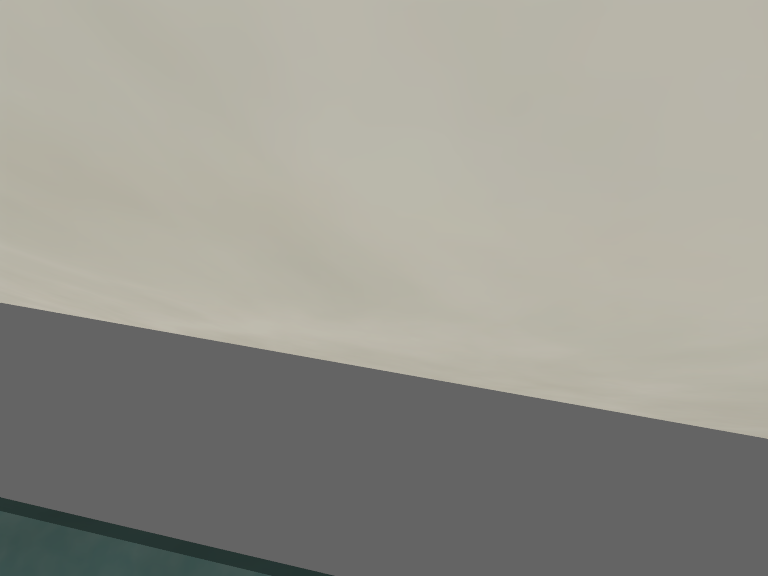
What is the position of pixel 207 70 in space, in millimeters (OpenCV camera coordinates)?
(-67, -83, 104)

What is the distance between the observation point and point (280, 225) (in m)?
0.189

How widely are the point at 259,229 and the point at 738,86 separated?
0.748 feet

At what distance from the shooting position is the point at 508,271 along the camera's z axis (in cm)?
19.2

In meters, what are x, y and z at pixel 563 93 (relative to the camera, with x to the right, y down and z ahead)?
(0.060, -0.065, 0.091)

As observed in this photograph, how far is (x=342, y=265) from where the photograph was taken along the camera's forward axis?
225 millimetres

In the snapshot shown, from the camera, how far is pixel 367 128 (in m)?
0.114

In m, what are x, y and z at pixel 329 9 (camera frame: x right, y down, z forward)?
(-0.016, -0.084, 0.082)

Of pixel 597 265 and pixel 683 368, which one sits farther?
pixel 683 368

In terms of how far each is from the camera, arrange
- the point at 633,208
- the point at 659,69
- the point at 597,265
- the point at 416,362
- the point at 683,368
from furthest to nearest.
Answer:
the point at 416,362 > the point at 683,368 > the point at 597,265 > the point at 633,208 > the point at 659,69

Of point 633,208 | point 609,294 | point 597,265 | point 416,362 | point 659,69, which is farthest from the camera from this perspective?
point 416,362

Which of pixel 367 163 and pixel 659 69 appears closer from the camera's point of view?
pixel 659 69

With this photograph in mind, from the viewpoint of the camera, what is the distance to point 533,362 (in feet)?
1.261

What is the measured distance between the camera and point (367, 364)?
632 mm

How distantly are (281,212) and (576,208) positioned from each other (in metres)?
0.165

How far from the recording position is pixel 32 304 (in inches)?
26.84

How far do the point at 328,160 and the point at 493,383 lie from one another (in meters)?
0.577

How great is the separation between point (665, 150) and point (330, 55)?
0.126 meters

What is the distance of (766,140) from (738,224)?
0.050m

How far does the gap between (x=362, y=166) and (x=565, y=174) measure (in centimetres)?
9.0

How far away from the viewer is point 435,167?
126 mm

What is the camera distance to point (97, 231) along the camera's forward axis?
0.808 ft

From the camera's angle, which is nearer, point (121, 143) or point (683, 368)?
point (121, 143)
